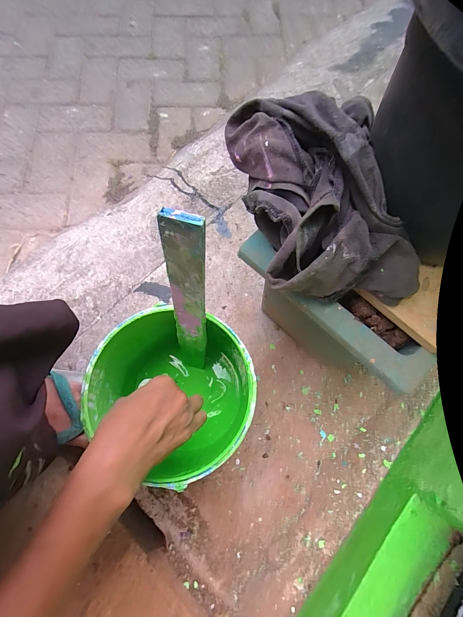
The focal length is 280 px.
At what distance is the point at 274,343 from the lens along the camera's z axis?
20.14 inches

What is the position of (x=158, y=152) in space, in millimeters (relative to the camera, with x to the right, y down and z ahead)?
(-209, -449, 803)

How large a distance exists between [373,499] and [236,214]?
568 millimetres

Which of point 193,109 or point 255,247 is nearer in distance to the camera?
point 255,247

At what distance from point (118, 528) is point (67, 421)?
0.176m

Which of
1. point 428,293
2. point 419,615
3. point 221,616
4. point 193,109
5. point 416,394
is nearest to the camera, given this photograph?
point 428,293

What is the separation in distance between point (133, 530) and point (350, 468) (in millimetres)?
349

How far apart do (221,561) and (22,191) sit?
3.051 ft

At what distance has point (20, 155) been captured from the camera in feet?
2.537

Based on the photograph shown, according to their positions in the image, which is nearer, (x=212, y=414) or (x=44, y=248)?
(x=212, y=414)

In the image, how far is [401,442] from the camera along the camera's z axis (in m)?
0.461

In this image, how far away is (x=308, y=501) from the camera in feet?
1.427

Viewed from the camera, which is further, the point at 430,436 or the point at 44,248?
the point at 44,248

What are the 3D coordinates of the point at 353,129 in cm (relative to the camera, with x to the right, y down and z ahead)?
(9.7, -14.2, 22.1)

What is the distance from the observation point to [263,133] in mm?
257

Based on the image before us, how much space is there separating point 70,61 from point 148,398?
116.6 centimetres

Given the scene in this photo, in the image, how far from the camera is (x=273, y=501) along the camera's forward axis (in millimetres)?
435

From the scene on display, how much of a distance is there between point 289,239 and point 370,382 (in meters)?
0.376

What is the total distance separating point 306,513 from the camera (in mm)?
428

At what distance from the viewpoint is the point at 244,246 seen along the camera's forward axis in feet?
1.041

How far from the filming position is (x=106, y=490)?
202 mm

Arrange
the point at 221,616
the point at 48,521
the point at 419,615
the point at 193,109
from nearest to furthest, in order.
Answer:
the point at 48,521, the point at 419,615, the point at 221,616, the point at 193,109

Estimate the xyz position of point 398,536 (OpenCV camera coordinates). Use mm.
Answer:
(214, 292, 357)
